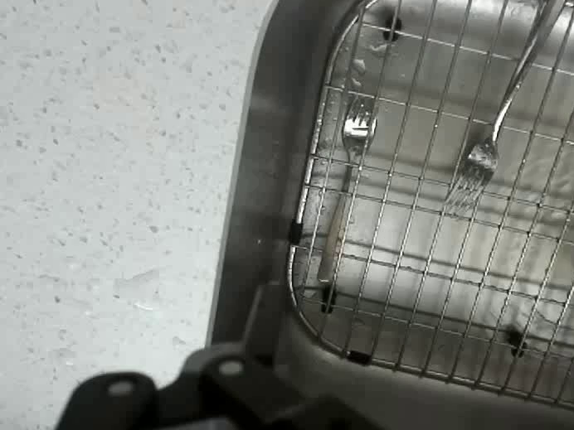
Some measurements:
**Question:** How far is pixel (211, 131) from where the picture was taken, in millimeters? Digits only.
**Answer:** 492

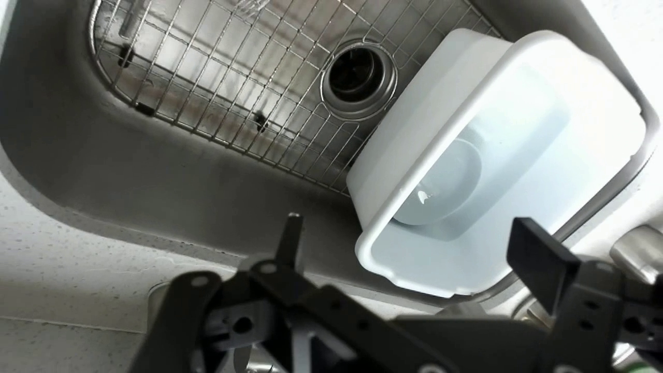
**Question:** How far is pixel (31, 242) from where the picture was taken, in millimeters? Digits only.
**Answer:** 320

